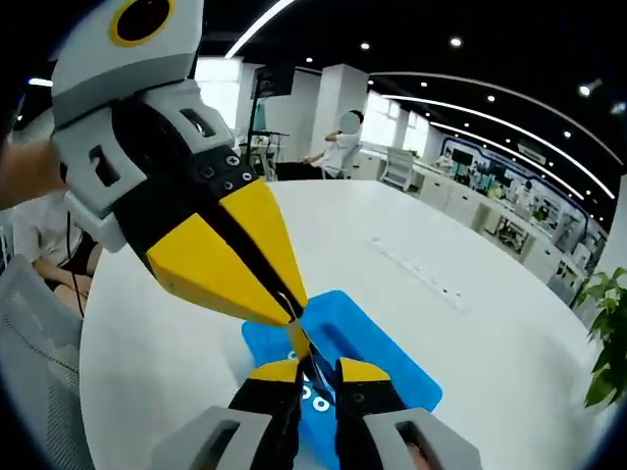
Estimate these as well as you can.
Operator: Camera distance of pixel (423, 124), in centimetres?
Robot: 496.2cm
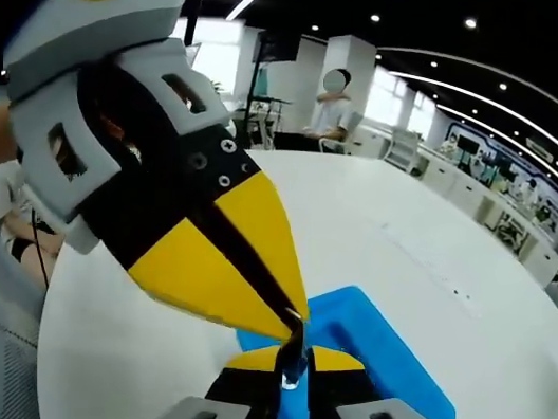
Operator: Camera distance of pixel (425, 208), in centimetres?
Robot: 57.2cm
